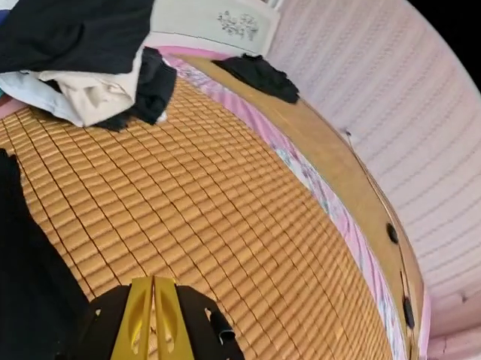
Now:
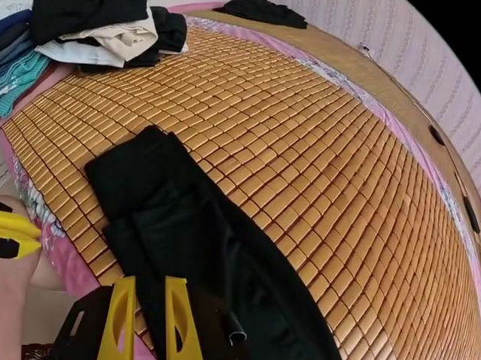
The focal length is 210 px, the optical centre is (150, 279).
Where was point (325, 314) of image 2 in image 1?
out of view
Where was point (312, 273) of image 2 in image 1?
out of view
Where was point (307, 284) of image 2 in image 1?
out of view
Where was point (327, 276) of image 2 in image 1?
out of view
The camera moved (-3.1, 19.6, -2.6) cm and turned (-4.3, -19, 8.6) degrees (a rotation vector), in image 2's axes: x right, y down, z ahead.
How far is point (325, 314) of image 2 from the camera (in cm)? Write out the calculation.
Match in image 1: out of view, so can't triangulate
Depth by eye ≈ 24.2 cm
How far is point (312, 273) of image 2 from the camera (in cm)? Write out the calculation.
Match in image 1: out of view, so can't triangulate
Depth by eye ≈ 25.8 cm
